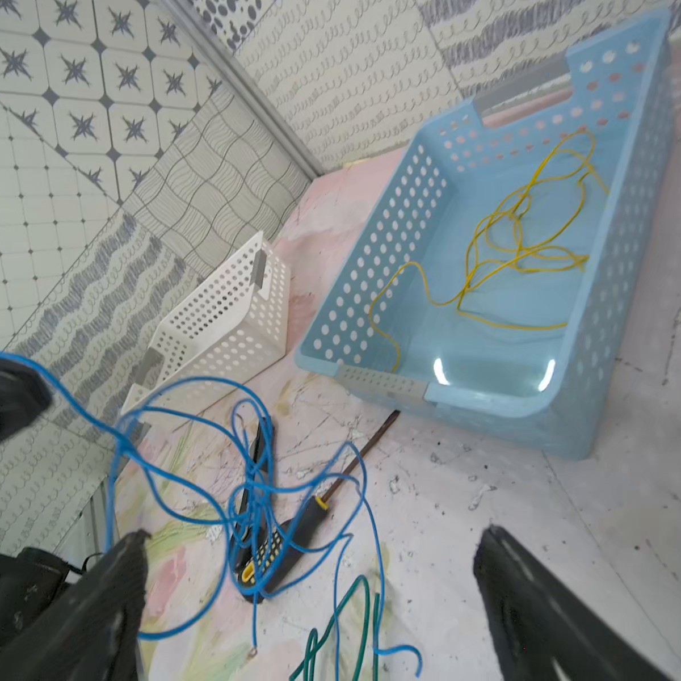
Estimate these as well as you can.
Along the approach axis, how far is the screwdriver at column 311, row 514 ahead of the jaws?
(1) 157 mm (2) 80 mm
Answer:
(1) 157 mm
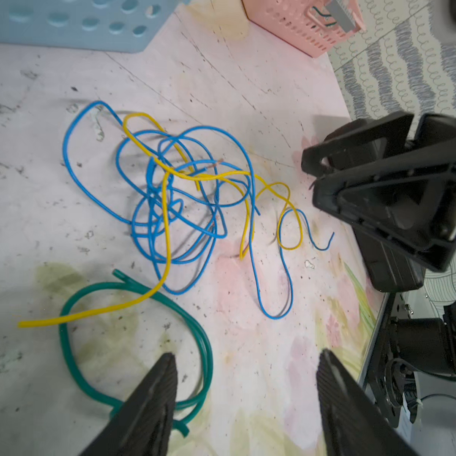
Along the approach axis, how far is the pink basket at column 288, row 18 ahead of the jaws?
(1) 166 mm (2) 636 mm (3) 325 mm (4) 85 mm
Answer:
(3) 325 mm
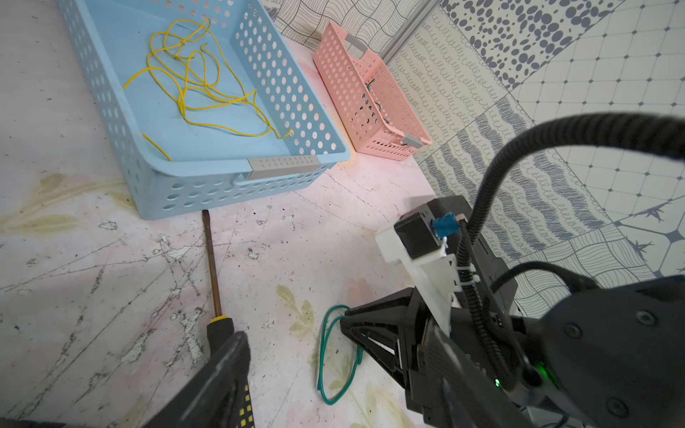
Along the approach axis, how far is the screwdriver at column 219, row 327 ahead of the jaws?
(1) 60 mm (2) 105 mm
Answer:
(1) 60 mm
